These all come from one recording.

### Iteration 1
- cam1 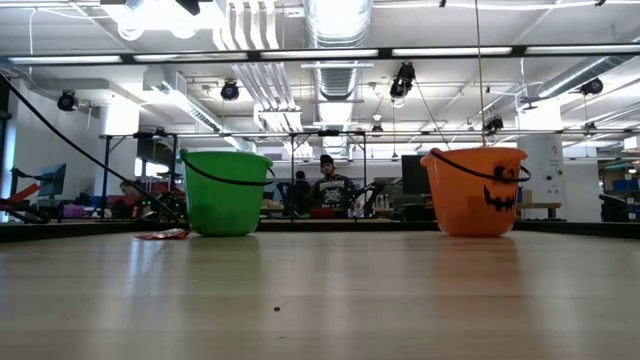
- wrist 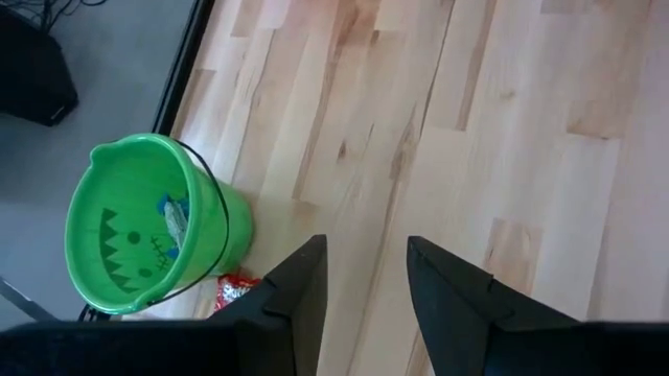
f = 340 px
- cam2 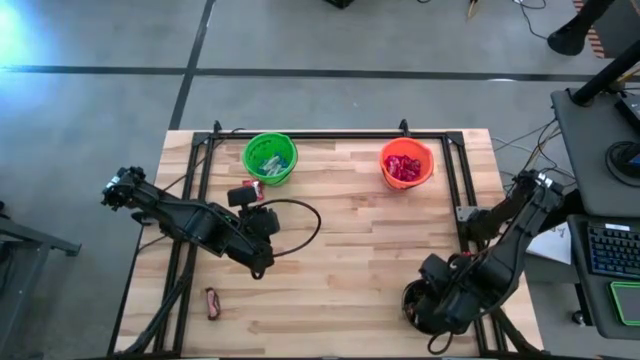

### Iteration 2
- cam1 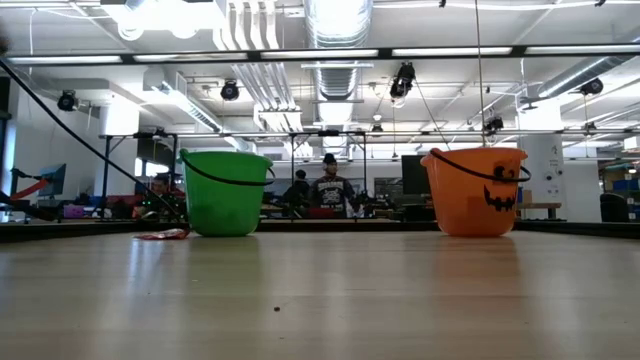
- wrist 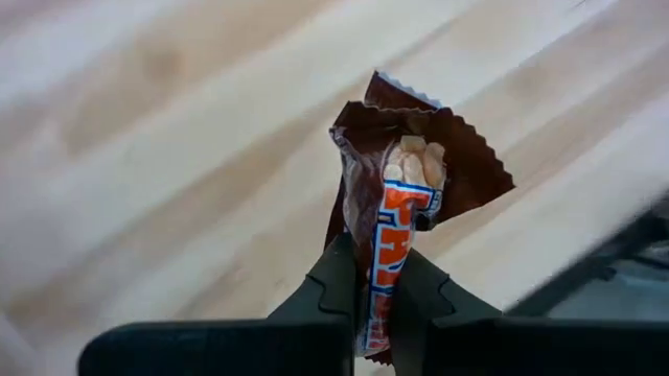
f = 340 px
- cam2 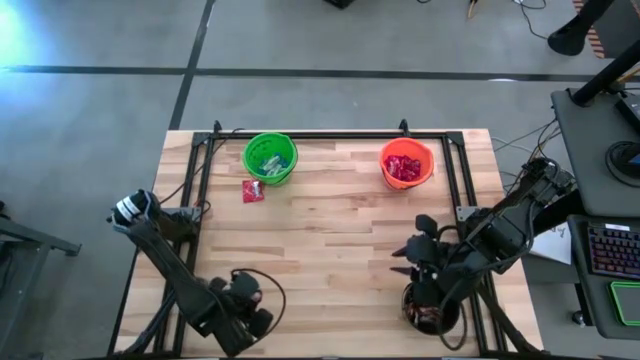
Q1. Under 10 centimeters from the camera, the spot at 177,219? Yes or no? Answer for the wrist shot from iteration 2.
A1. No

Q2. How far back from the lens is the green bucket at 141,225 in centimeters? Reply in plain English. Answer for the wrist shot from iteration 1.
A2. Depth: 39.6 centimeters.

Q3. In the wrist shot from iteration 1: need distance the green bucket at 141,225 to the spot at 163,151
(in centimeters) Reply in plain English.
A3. They're about 11.6 centimeters apart.

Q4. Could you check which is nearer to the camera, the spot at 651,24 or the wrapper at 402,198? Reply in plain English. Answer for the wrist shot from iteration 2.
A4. The wrapper at 402,198 is the nearer one.

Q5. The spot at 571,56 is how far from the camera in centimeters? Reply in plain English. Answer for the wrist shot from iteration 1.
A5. The depth is 32.4 centimeters.

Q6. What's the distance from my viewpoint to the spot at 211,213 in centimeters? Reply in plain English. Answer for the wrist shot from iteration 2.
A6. 19.9 centimeters or so.

